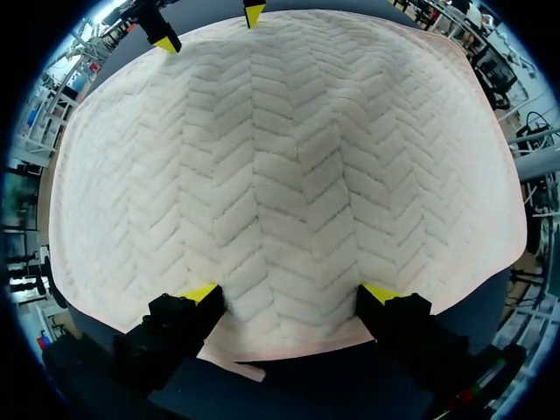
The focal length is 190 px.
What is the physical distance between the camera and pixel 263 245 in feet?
0.330

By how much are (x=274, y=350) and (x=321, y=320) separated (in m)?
0.035

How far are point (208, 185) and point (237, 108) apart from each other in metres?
0.057

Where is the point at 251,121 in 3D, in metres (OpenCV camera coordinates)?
(-0.024, -0.062, 0.107)

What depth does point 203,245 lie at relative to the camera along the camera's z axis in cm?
10.0

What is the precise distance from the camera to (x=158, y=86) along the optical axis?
0.358 ft

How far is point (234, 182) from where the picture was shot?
0.103 metres

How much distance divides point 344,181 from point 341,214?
0.065 feet

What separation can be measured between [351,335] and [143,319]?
0.117m

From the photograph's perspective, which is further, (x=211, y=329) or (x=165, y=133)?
(x=165, y=133)

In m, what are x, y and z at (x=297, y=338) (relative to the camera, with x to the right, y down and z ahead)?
(0.005, 0.073, 0.095)

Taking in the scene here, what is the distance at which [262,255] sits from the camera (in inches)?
3.95

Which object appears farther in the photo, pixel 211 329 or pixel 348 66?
pixel 348 66

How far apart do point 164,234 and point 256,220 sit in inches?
2.51

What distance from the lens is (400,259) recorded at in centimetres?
10.0

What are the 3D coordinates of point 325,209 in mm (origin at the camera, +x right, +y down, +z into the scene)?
(21, -4, 103)

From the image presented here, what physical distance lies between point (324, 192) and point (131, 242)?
140mm

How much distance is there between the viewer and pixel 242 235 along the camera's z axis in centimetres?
10.1

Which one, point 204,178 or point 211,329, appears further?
point 204,178

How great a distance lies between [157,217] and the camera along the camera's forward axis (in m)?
0.101

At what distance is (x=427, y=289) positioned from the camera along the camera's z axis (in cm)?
9.8
